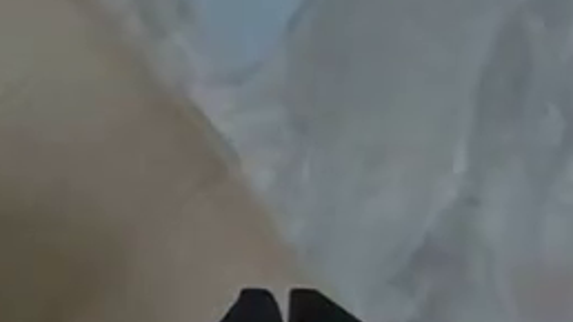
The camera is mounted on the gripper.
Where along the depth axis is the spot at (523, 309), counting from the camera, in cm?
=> Looks like 24.2 cm.
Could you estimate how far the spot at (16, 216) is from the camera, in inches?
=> Approximately 4.1 in.
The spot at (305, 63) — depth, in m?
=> Maybe 0.148 m.
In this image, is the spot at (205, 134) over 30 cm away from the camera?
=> no
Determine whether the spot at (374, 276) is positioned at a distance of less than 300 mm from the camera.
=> yes
